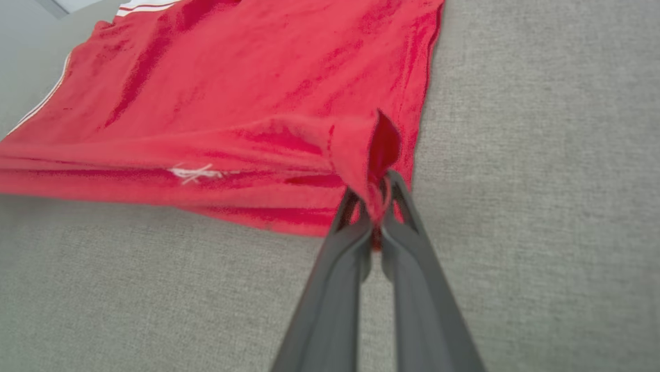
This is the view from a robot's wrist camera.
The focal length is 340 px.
### camera to the surface at (x=408, y=39) distance pls
I need it in inches. Number only.
8.3

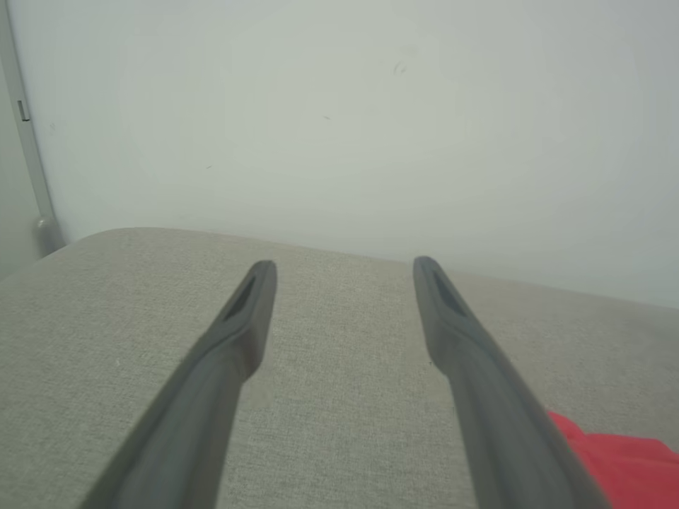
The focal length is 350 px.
### camera to the surface at (x=426, y=271) distance pls
I need it in inches. Number only.
3.7

